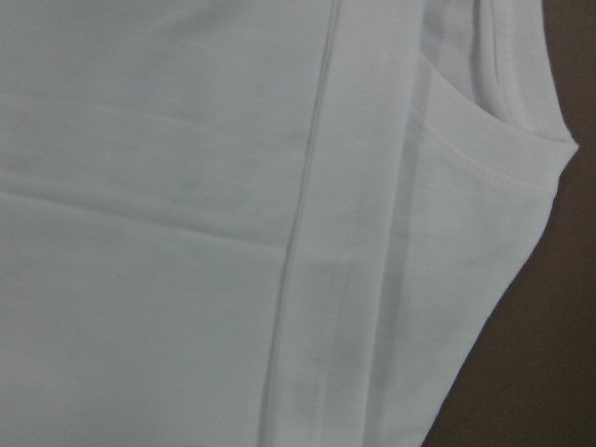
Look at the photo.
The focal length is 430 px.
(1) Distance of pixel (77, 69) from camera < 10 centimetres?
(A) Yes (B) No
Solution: B
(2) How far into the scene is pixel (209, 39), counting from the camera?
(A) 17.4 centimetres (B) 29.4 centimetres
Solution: A
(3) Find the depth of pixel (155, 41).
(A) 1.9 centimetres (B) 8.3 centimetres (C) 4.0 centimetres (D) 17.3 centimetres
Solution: D
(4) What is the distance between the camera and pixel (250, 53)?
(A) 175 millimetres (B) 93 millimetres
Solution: A
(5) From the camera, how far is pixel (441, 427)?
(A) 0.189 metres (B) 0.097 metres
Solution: A
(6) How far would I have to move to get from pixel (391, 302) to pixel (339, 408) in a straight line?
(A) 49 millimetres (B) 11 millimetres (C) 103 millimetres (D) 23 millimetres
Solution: A
